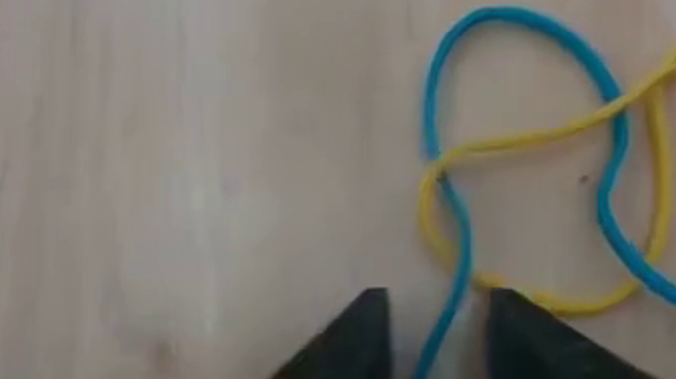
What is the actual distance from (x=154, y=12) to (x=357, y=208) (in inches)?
2.12

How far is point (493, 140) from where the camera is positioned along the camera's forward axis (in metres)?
0.108

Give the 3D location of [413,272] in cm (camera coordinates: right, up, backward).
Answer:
(1.2, -1.3, -10.2)

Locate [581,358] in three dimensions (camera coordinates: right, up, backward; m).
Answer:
(0.030, -0.021, -0.076)

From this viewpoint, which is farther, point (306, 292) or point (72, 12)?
point (72, 12)

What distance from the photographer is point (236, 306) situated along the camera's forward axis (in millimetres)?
100

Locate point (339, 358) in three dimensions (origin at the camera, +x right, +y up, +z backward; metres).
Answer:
(0.000, -0.020, -0.078)

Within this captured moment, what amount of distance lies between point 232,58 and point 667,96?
0.255ft

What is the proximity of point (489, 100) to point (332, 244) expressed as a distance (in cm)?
3.8

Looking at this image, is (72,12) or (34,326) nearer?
(34,326)

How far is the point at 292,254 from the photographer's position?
10.3cm

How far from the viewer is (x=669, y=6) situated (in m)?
0.118

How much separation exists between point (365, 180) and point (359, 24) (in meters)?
0.030

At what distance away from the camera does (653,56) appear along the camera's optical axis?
115 mm

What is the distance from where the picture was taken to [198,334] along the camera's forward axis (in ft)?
0.323

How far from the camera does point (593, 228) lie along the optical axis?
10.5cm

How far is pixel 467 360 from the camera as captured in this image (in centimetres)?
9.8

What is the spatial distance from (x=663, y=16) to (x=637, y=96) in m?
0.019

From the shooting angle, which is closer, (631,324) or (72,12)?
(631,324)

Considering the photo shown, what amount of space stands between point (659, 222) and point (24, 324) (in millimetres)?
102

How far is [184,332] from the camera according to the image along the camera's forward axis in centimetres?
9.8
